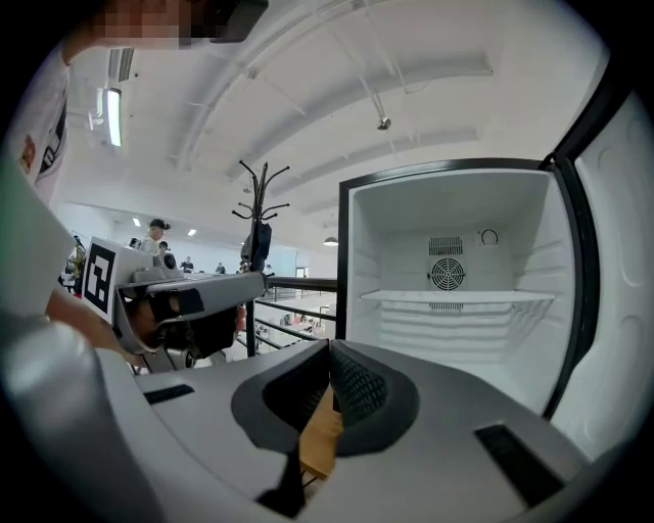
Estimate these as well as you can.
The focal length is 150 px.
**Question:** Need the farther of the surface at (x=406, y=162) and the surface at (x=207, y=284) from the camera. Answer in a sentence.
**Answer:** That's the surface at (x=406, y=162).

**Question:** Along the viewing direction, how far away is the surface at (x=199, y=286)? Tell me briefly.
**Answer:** Depth: 4.3 inches.

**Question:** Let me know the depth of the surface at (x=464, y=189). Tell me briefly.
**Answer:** 13.4 inches or so.

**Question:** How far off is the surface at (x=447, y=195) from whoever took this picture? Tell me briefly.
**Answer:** About 15.1 inches from the camera.

